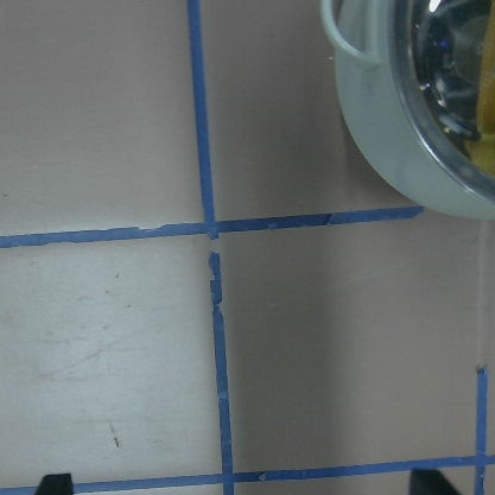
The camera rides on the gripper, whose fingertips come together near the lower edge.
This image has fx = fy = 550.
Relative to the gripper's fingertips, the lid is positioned 20.0cm to the right, 19.5cm up and 26.7cm forward.
